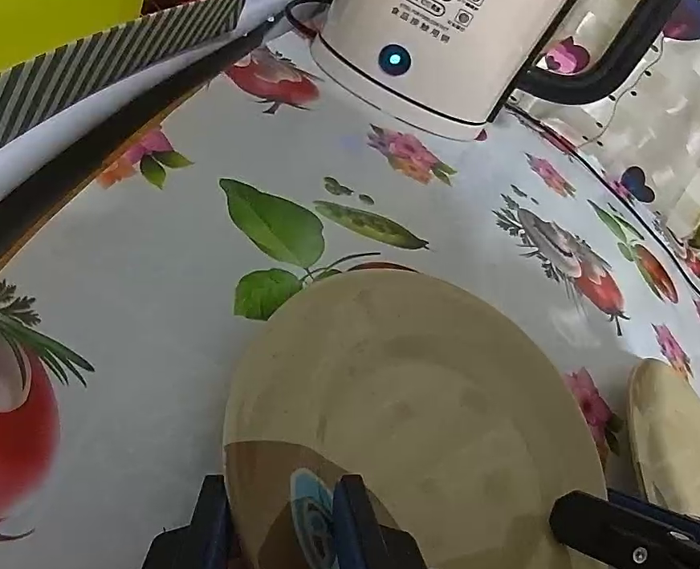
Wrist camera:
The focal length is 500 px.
foreground pick, pixel (589,199) vs pixel (493,75): pixel (493,75)
pixel (506,568) camera depth (m): 0.139
estimated depth of pixel (271,377) (m): 0.131
pixel (217,241) depth estimate (m): 0.176
pixel (638,464) observed depth (m): 0.184
Euclidean distance pixel (217,241) to pixel (638,464) (m): 0.202
